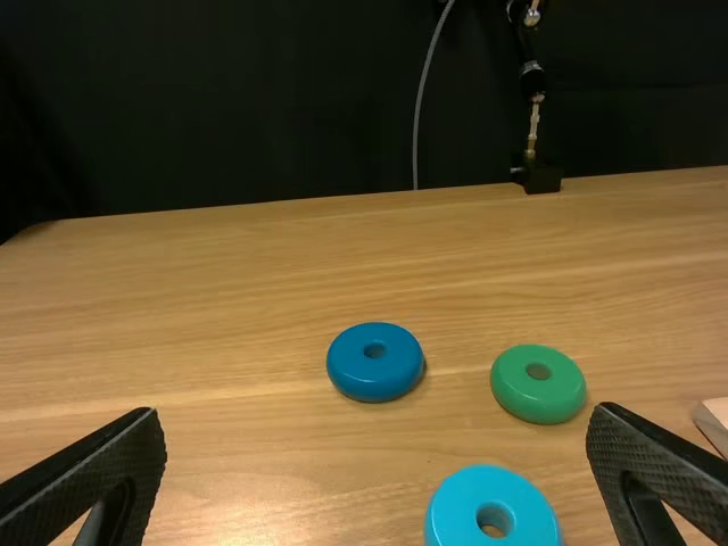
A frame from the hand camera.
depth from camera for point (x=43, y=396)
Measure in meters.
0.311
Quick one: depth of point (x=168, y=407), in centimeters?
29.6
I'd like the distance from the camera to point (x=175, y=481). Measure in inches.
9.8
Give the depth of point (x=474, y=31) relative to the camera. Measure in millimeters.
607
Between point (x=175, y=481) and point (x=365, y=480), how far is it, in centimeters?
10.7
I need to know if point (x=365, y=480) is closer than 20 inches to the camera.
Yep
